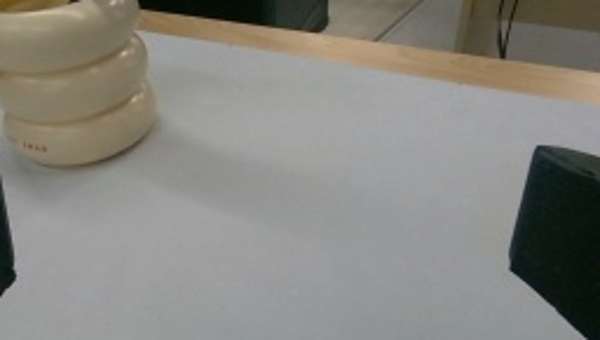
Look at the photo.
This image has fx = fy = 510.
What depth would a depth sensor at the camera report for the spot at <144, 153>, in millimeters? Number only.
322
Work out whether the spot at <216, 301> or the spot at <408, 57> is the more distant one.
spot at <408, 57>
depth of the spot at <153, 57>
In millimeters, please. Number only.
450
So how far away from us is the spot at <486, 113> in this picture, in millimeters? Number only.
353
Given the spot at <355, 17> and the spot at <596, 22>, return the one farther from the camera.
spot at <355, 17>
